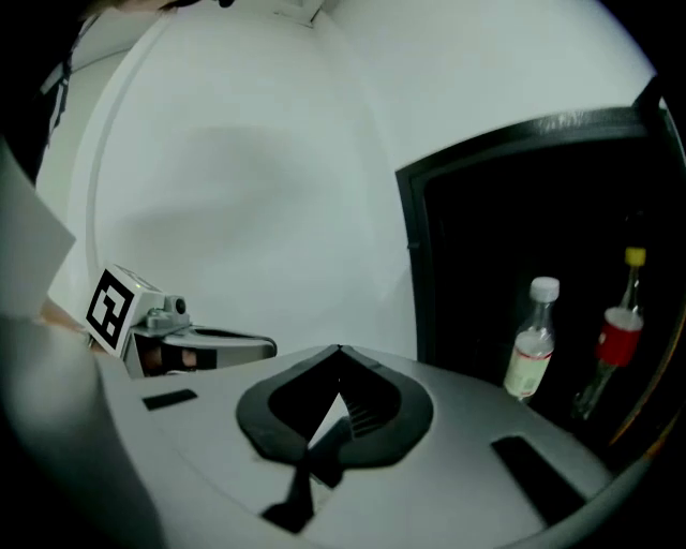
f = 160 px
The camera is separated from pixel column 263, row 314 by 41.3 cm.
As the crow flies, pixel column 393, row 121 to pixel column 265, row 231 is 59.5 cm.
The segment joining pixel column 366, row 144 and pixel column 277, row 384 has a length of 75.1 cm.
